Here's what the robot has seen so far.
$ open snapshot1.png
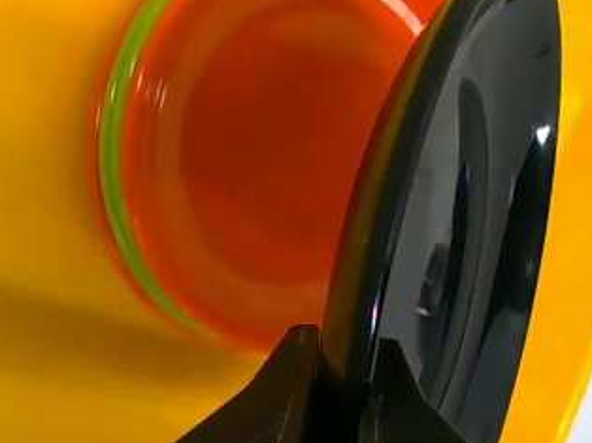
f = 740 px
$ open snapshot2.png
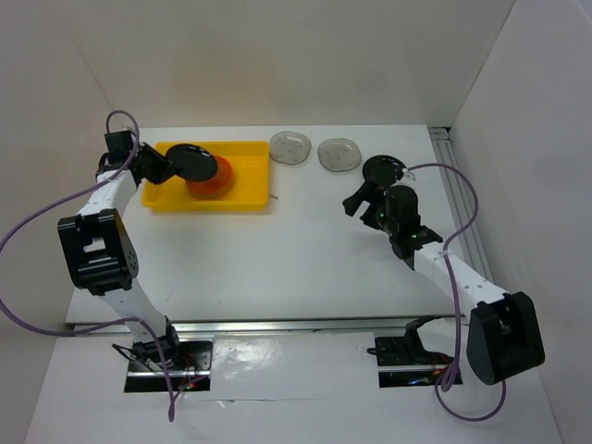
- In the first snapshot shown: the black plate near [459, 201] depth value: 203 millimeters
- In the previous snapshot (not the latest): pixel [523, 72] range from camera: 205 millimeters
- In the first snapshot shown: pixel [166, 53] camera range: 221 millimeters
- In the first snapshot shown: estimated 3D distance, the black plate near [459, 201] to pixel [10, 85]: 135 millimeters
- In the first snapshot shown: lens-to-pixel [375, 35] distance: 264 millimeters
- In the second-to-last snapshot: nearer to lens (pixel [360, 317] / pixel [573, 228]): pixel [360, 317]
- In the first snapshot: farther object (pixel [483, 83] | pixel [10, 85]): pixel [10, 85]
